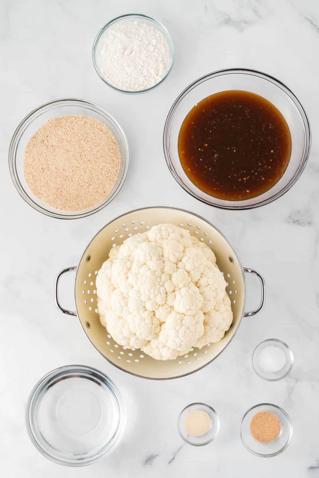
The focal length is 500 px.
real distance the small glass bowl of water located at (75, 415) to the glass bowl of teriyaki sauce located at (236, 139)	475 mm.
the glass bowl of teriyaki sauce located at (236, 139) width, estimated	207 mm.
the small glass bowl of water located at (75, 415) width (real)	151 mm.
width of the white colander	233 mm.
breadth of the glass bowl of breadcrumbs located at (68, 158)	172 mm.
